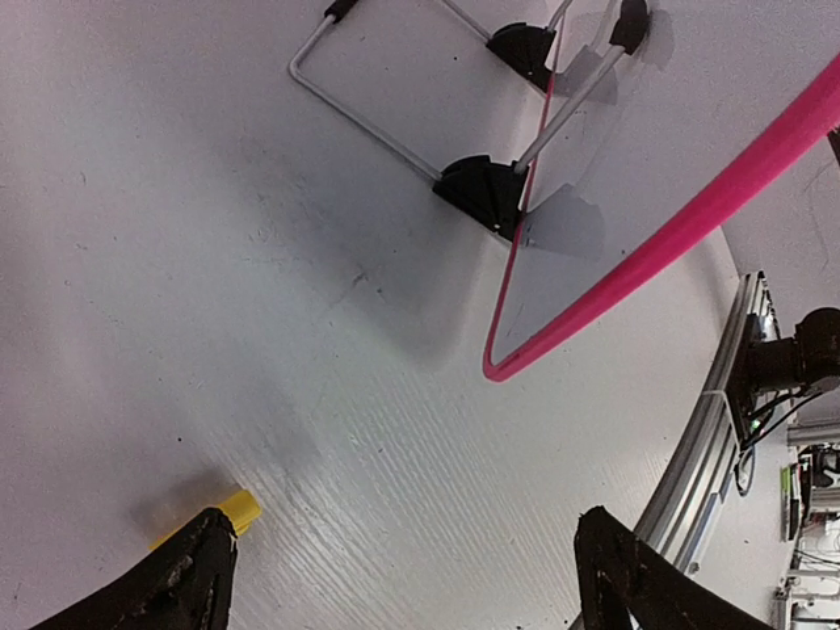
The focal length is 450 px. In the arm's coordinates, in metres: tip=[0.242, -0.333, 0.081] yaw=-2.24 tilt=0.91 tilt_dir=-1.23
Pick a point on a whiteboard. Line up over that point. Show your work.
Whiteboard: at (608, 163)
Where the gripper would land: (292, 493)
Gap right in the image: about 0.054 m
Gap up in the image: about 0.101 m
Image right, in the arm's axes = (cos(yaw), sin(yaw)) = (cos(-2.24), sin(-2.24)) = (-0.620, -0.784)
Image up, in the arm's axes = (-sin(yaw), cos(yaw)) = (0.784, -0.620)
Move = gap right * image right + gap up * image up = 0.054 * (-0.620, -0.784) + 0.101 * (0.784, -0.620) = (0.046, -0.105) m
Target = tip + move = (0.242, -0.333) + (0.046, -0.105) = (0.288, -0.438) m
Distance to move = sqrt(0.046^2 + (-0.105)^2) = 0.115 m
Lined up before moving (within 0.02 m)? 0.115 >= 0.02, so no
